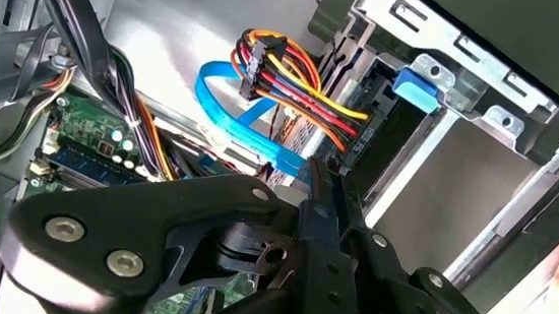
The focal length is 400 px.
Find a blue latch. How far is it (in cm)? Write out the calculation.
Location: (416, 86)
Edges: (396, 77), (438, 103)
Apparent span = sqrt((438 - 396)^2 + (103 - 77)^2) = 49 px
Actual span ≈ 1.8 cm
Distance from the camera = focal length * actual span / apparent span = 400 * 1.8 / 49 = 14.7 cm
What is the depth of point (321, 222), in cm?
11.8
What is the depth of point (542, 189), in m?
0.155
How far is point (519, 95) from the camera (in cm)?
13.8
